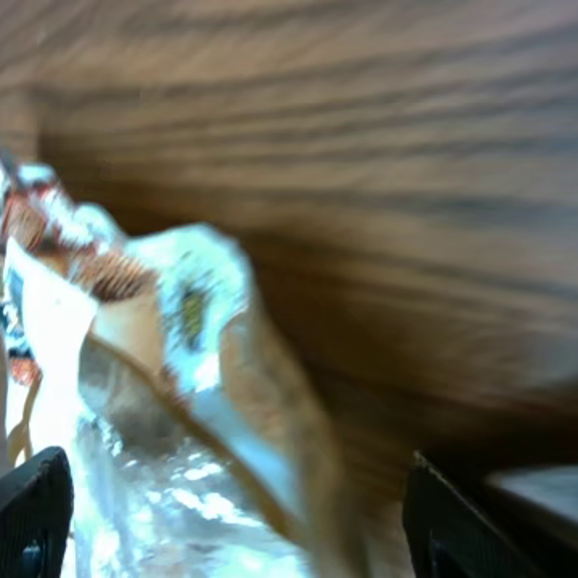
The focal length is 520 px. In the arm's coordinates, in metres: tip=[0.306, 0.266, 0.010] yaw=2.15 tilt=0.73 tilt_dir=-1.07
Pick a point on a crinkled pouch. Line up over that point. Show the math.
Crinkled pouch: pixel (158, 384)
Where the gripper would land: (270, 451)
Offset right in the picture ≈ -0.022 m
Offset up in the picture ≈ 0.010 m
Picture right, in the arm's axes = (cos(yaw), sin(yaw)) = (cos(2.15), sin(2.15)) = (-0.547, 0.837)
Picture up, in the arm's axes = (-sin(yaw), cos(yaw)) = (-0.837, -0.547)
Move = offset right × picture right + offset up × picture up = -0.022 × (-0.547, 0.837) + 0.010 × (-0.837, -0.547) = (0.004, -0.024) m
Target = tip + move = (0.306, 0.266) + (0.004, -0.024) = (0.310, 0.242) m
Length of the move = √(0.004² + (-0.024)²) = 0.024 m
Lined up already (within 0.02 m)? 0.024 ≥ 0.02, so no
